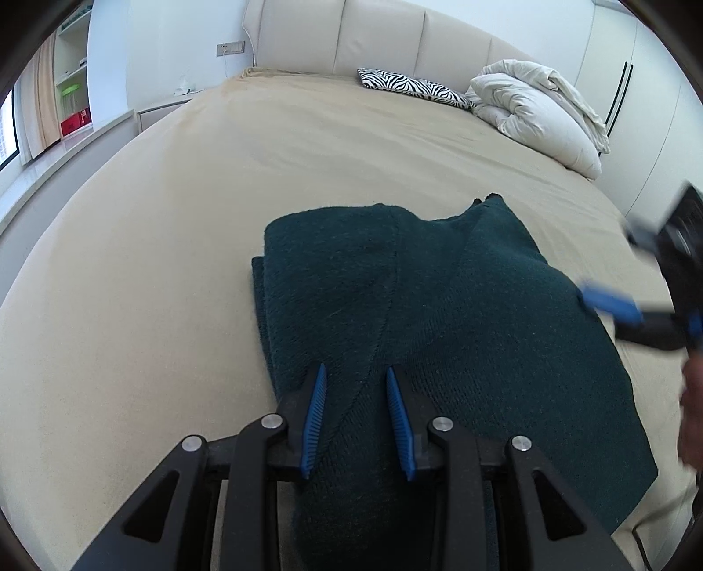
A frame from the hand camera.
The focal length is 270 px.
The surface at (553, 205) and the surface at (154, 411) differ in depth, and the closer of them is the surface at (154, 411).
The surface at (197, 308) and the surface at (169, 362) differ in depth, and the closer of them is the surface at (169, 362).
Between the surface at (154, 411) and the surface at (553, 205), the distance is 549 mm.
